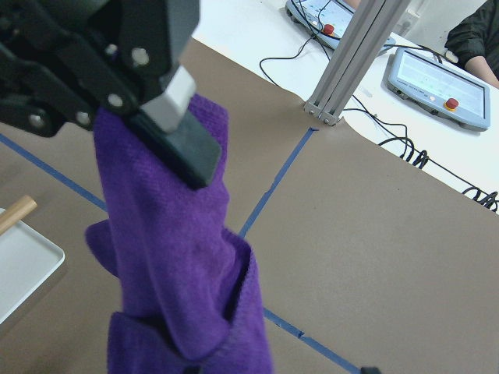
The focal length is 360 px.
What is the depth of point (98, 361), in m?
0.38
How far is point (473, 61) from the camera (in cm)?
140.8
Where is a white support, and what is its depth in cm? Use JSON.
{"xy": [375, 19], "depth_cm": 52.0}
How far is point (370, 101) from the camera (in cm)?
93.8
